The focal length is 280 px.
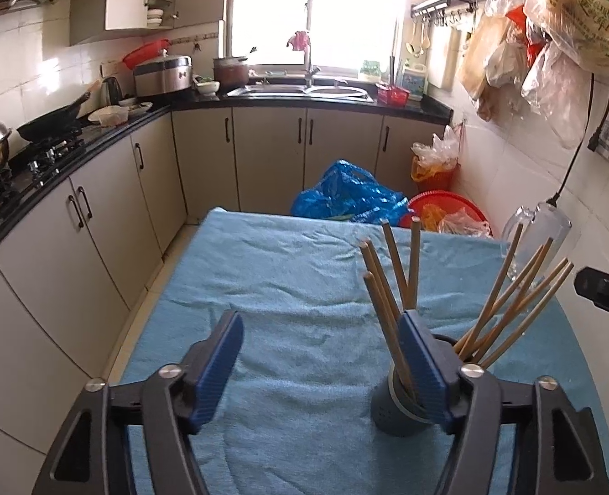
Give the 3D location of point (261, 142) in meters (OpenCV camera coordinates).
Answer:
(-0.220, -0.524, 1.330)

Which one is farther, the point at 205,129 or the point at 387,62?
the point at 387,62

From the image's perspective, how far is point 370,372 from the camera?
30.4 cm

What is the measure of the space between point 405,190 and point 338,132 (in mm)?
483

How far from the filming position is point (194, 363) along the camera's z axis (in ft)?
0.259

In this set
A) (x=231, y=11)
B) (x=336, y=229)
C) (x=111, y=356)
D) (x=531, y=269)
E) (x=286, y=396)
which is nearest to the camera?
(x=531, y=269)

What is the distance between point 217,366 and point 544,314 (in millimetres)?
538

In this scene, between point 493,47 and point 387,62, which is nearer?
point 493,47

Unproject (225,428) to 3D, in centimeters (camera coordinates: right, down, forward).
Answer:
(-8.5, 18.9, 24.1)

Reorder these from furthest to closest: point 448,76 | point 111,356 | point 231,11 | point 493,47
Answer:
point 231,11 → point 448,76 → point 111,356 → point 493,47

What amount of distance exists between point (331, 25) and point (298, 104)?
0.794 metres

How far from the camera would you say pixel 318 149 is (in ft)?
4.364

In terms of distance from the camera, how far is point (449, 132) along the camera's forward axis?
3.213ft

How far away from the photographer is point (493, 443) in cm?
4.2

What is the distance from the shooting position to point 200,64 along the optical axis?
1484mm

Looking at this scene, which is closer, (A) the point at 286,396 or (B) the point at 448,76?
(A) the point at 286,396

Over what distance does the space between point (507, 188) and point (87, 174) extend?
1435 mm

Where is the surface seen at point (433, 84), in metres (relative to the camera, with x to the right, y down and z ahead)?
(0.736, -0.949, 1.306)

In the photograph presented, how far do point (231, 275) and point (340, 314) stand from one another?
16.9cm

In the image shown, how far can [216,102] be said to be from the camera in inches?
47.59

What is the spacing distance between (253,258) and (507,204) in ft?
2.652

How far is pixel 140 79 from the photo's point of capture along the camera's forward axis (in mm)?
1082

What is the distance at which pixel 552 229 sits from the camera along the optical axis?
1.092 feet
